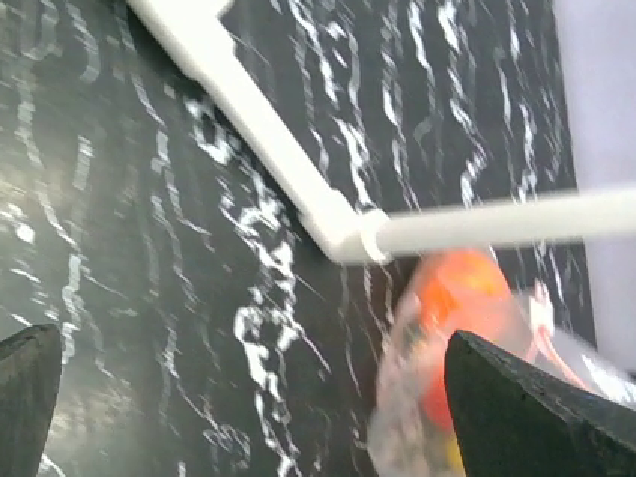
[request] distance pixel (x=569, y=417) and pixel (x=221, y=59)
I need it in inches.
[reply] Approx. 12.5 inches
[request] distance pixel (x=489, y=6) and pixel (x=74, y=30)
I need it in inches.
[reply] Approx. 18.1 inches
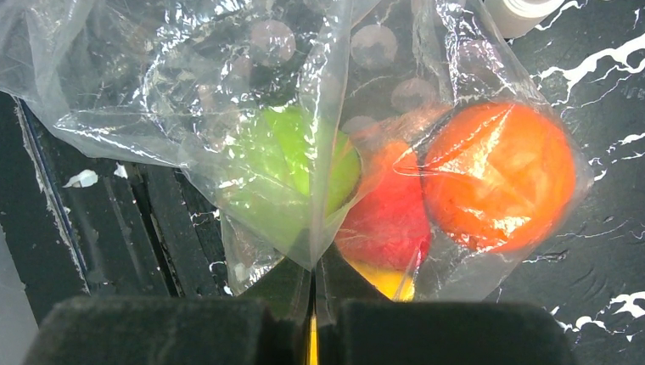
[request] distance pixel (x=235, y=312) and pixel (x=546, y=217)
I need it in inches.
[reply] Approx. 7.6 inches
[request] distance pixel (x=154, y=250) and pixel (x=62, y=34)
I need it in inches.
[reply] Approx. 6.6 inches
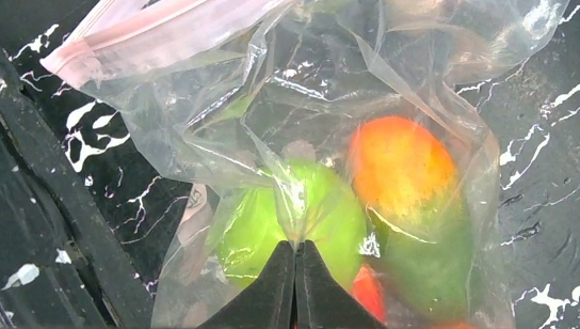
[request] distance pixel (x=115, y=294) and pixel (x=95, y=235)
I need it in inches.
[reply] Approx. 1.7 inches
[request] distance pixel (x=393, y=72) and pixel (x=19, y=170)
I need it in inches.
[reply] Approx. 10.7 inches
